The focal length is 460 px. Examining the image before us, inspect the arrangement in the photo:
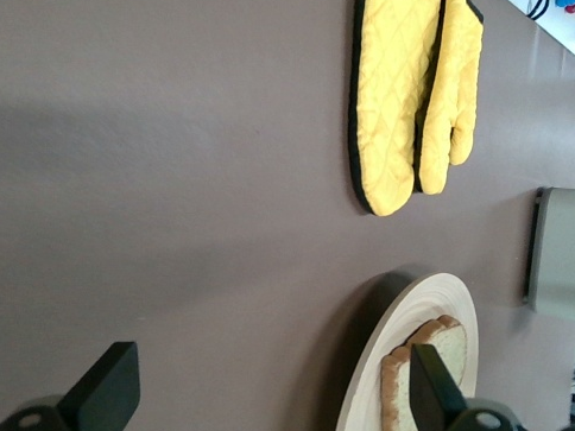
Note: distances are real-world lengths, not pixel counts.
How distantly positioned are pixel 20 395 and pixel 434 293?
37.2 centimetres

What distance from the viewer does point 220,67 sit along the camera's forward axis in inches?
11.23

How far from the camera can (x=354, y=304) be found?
434 mm

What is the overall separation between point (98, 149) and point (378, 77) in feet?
0.804

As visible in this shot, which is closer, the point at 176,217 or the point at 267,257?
the point at 176,217

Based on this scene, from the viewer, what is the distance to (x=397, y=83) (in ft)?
1.351

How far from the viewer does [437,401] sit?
0.391 feet

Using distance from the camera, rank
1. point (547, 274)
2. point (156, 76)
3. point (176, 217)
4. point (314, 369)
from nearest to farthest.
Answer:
point (156, 76) → point (176, 217) → point (314, 369) → point (547, 274)

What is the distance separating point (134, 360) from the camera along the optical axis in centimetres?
15.3

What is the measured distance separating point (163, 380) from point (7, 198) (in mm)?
141

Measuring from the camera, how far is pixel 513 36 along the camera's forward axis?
67.4 cm

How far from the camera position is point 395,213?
470mm

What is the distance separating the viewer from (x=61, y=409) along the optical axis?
11.8 centimetres

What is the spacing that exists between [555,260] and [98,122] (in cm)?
85.1

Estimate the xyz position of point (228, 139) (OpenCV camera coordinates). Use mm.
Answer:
(-38, -49, 299)

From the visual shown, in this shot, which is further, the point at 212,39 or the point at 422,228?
the point at 422,228

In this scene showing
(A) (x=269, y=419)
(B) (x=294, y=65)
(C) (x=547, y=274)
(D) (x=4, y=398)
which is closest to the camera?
(D) (x=4, y=398)

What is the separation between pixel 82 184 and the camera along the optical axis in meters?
0.234

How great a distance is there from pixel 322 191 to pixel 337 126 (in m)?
0.057

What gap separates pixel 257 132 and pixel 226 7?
0.267 ft

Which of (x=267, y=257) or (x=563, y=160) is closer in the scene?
(x=267, y=257)

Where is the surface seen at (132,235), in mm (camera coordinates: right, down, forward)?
(-85, 11, 258)

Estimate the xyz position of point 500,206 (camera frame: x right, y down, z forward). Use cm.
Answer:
(33.8, -1.5, 71.5)
